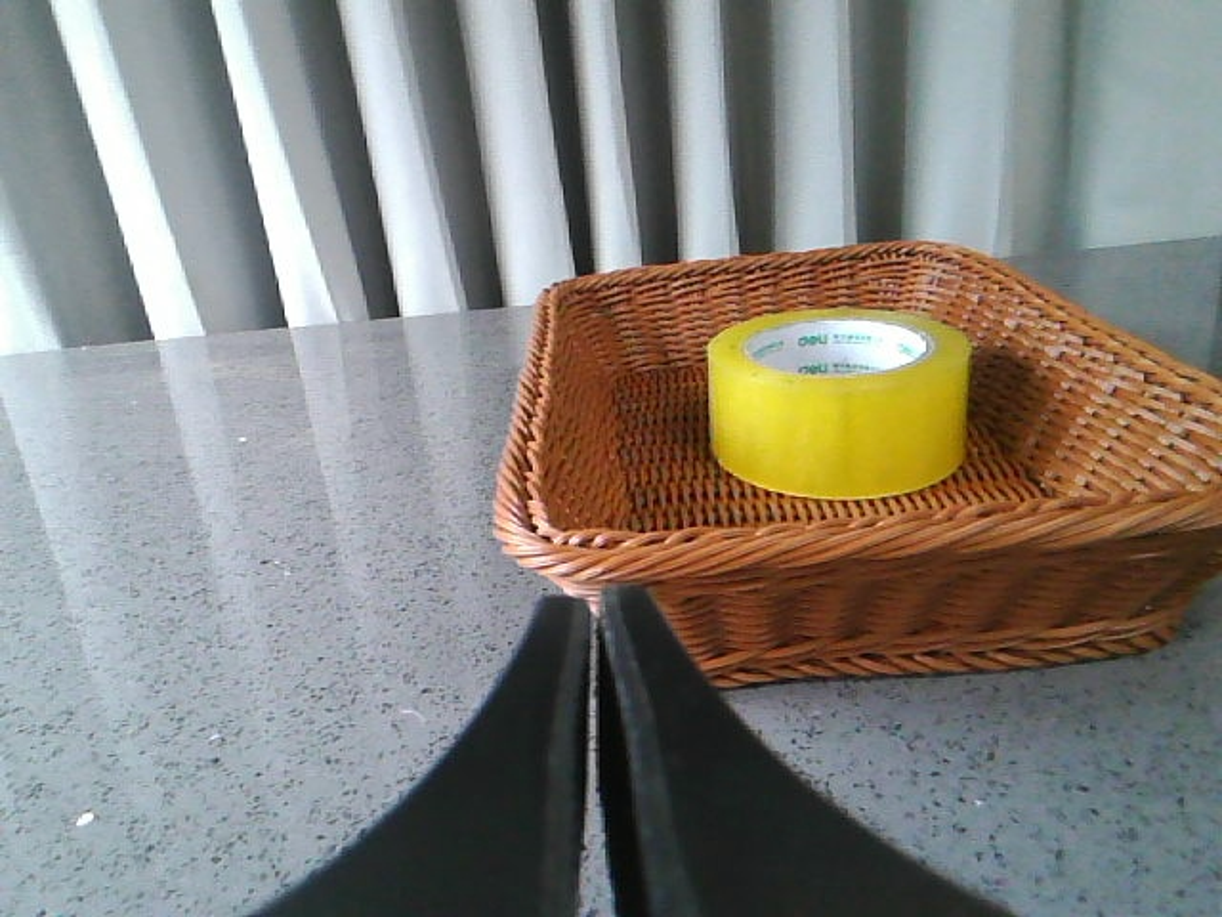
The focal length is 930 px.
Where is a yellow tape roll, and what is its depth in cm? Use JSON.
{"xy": [833, 402], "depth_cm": 37.0}
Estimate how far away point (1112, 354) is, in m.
0.368
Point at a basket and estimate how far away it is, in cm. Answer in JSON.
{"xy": [1072, 539], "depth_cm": 24.5}
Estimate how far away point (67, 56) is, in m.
0.721
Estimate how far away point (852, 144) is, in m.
0.737
